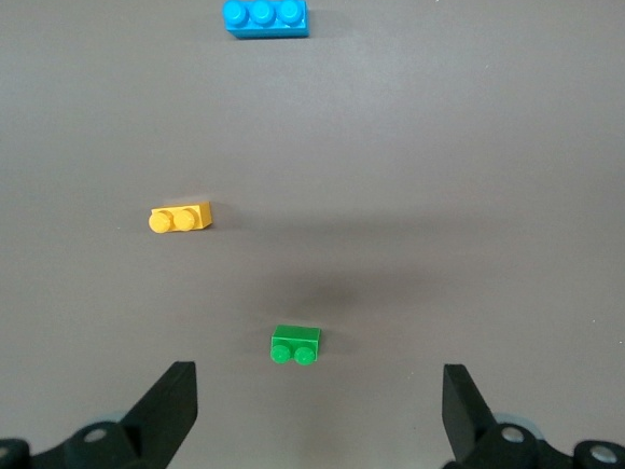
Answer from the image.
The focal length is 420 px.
- If the yellow block at (x=183, y=218) got shoved toward the green brick at (x=293, y=342), would it move to the right from the camera's view?
- Yes
- If a gradient fades the image to black at its bottom edge, which of the green brick at (x=293, y=342) or the blue brick at (x=252, y=18) would be dimmed more?
- The green brick
- With x increasing rightward, is the step dx from the image centre to the yellow block at (x=183, y=218) positive?
- No
